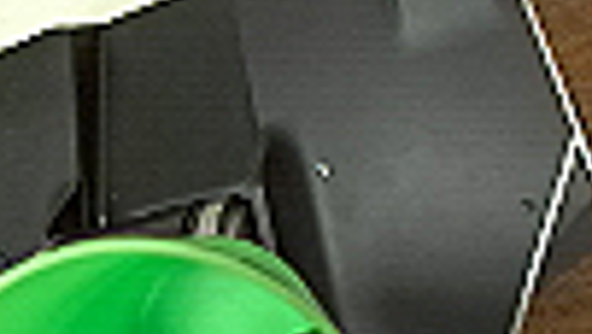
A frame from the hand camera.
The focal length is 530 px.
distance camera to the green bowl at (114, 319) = 167 mm
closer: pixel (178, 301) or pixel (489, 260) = pixel (178, 301)
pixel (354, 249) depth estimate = 410 mm
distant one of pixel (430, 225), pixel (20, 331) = pixel (430, 225)
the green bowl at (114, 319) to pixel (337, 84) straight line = 307 mm
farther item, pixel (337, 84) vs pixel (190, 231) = pixel (337, 84)
